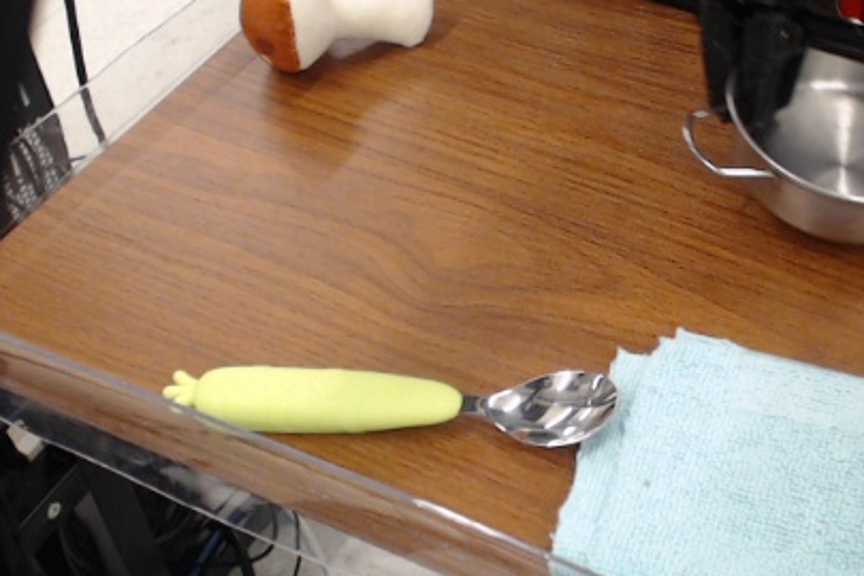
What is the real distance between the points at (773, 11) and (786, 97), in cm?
4.8
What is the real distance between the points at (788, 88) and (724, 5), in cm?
4.7
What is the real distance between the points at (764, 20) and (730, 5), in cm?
1.7
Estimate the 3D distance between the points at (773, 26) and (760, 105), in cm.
3.3
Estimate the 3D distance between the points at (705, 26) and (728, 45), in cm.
1.2
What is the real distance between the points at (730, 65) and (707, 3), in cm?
2.7
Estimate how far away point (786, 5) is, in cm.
47.0
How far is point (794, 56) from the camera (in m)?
0.497
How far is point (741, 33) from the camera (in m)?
0.494
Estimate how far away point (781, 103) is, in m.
0.507
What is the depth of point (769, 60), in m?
0.476
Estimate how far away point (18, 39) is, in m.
0.175
